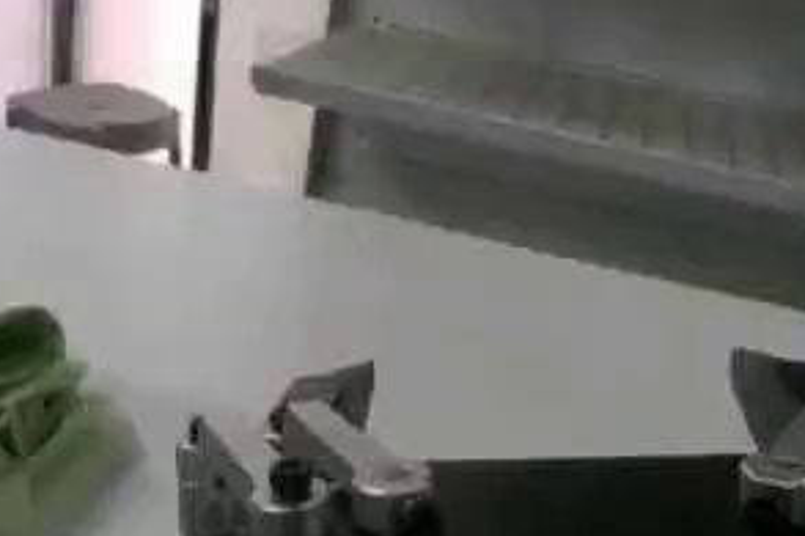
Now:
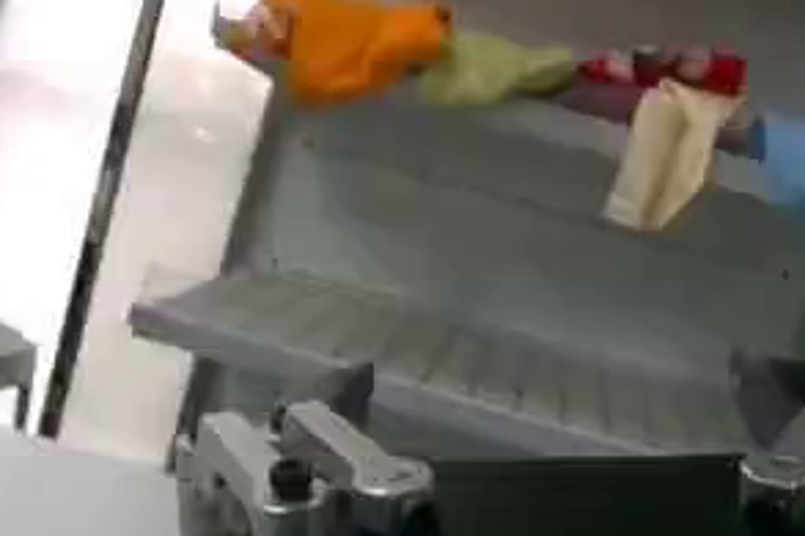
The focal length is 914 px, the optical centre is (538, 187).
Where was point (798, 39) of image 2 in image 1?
out of view
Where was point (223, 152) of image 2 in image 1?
out of view
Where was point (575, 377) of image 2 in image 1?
[662, 107]
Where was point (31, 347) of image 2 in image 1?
[173, 113]
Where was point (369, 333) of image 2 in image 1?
[468, 79]
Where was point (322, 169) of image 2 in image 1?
out of view
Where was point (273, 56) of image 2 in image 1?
out of view
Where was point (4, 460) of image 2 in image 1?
[167, 192]
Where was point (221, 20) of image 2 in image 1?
out of view
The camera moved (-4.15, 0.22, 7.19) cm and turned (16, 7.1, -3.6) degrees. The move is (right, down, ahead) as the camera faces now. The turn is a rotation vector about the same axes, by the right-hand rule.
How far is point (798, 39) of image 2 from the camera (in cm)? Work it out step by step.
In image 1: out of view, so can't triangulate
Depth by eye ≈ 141.5 cm
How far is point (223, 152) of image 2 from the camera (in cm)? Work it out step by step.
In image 1: out of view, so can't triangulate
Depth by eye ≈ 164.4 cm
